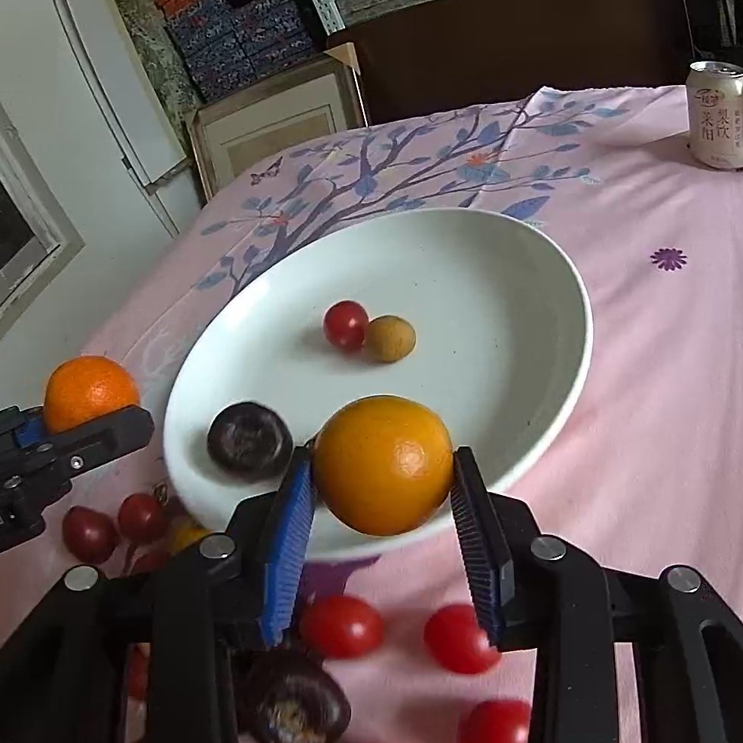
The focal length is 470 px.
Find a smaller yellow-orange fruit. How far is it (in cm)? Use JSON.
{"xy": [384, 464], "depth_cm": 11.4}
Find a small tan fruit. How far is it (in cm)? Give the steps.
Location: (389, 338)
Edge pixels: (366, 339), (416, 339)
Span in the image = 416 - 366 = 50 px
Actual span: about 2.9 cm
Depth = focal length * actual span / span in the image = 470 * 2.9 / 50 = 27.3 cm
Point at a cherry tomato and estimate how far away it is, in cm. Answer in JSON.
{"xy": [345, 323], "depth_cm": 28.1}
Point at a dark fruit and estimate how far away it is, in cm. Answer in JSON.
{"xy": [249, 439], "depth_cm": 23.3}
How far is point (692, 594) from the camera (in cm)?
5.8
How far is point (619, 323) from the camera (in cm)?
24.4
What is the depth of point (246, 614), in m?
0.065
